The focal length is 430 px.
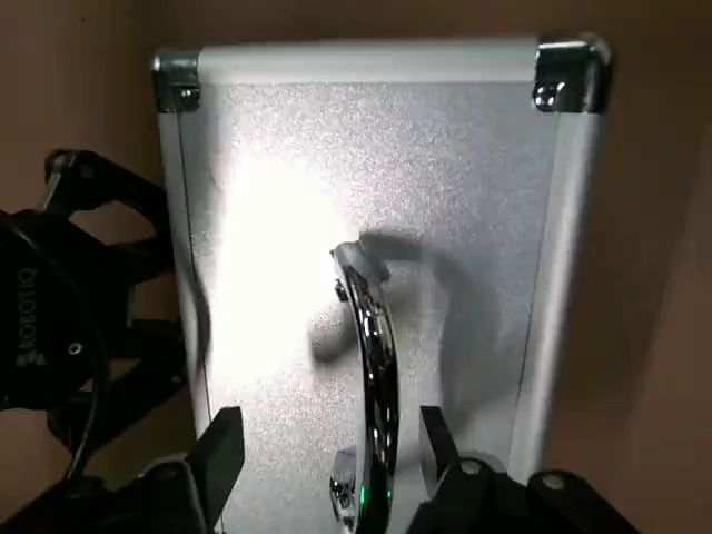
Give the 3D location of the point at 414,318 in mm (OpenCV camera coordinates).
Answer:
(23, 20, 176)

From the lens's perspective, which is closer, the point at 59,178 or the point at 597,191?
the point at 59,178

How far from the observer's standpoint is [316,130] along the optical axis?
162mm

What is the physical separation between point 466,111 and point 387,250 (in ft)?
0.192

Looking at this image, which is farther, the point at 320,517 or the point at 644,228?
the point at 644,228

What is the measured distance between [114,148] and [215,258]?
0.778 feet

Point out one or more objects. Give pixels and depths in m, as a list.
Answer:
- curved carrying handle (373, 323): 0.141 m

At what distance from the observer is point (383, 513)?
0.472 feet

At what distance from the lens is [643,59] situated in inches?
9.62

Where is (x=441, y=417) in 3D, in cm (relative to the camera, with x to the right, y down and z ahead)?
(2.6, 4.6, 13.3)

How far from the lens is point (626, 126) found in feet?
0.839

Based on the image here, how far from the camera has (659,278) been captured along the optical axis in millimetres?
275

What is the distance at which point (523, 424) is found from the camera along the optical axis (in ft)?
0.603

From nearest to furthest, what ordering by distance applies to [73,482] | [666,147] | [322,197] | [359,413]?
[73,482] < [322,197] < [359,413] < [666,147]

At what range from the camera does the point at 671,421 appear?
300mm

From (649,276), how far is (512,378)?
0.163m

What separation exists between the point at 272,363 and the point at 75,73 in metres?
0.310

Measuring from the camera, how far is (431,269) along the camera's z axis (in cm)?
17.0
